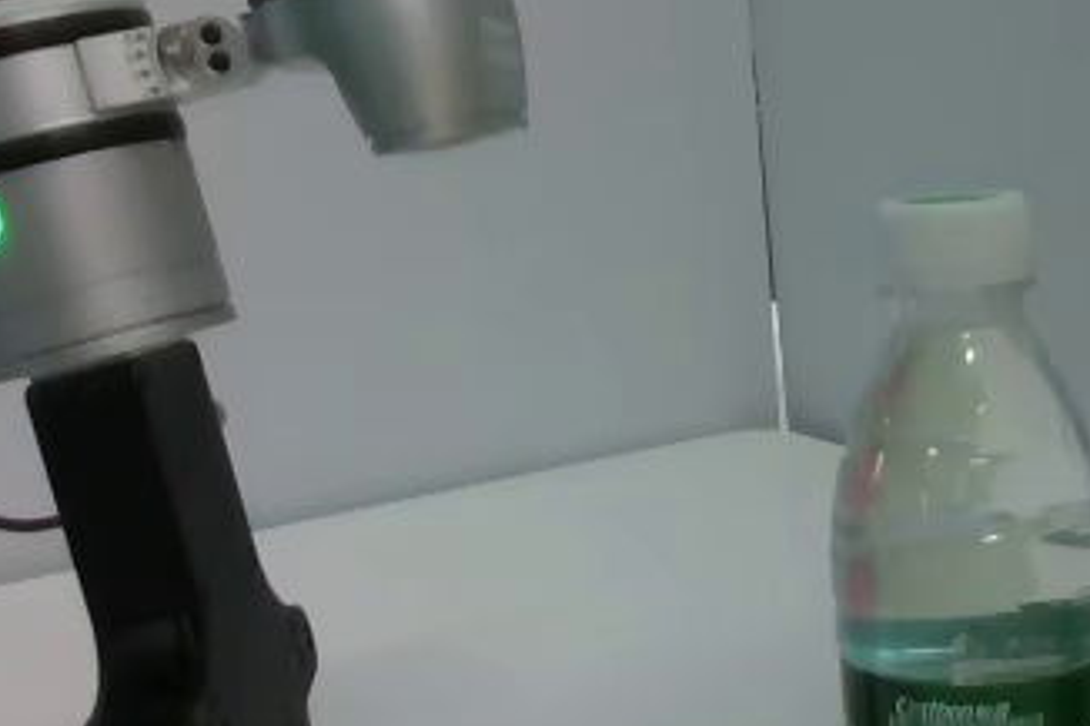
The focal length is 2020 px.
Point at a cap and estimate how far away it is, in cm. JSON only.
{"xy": [951, 242], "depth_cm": 40.5}
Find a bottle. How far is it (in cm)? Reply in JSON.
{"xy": [971, 520], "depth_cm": 40.7}
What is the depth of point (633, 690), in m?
0.661
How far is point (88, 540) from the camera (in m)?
0.432
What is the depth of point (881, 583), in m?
0.414
